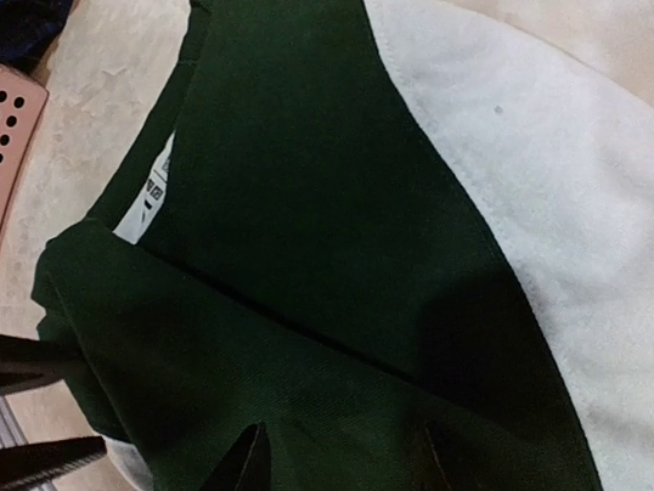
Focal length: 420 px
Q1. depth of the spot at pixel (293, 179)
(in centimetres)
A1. 14.1 cm

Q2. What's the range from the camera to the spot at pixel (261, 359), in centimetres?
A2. 13.6 cm

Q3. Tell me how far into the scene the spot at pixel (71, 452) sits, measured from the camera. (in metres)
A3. 0.085 m

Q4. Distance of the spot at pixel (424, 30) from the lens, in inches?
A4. 4.3 in

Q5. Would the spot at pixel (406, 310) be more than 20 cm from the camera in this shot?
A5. No

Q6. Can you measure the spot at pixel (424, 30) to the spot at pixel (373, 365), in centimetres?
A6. 10.4 cm

